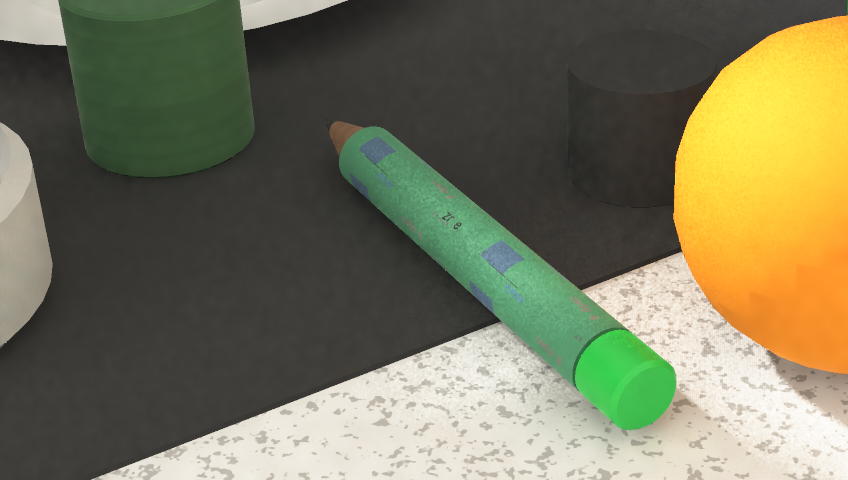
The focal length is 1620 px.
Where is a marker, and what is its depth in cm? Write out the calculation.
Location: (509, 278)
Opposite edges: (471, 292), (518, 239)
Apparent size = √((518 − 471)² + (292 − 239)²) = 71 px
Real size ≈ 1.6 cm
Distance = focal length × real size / apparent size = 1620 × 1.6 / 71 = 36.5 cm
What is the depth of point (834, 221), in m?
0.30
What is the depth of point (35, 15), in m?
0.50
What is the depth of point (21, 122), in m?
0.46
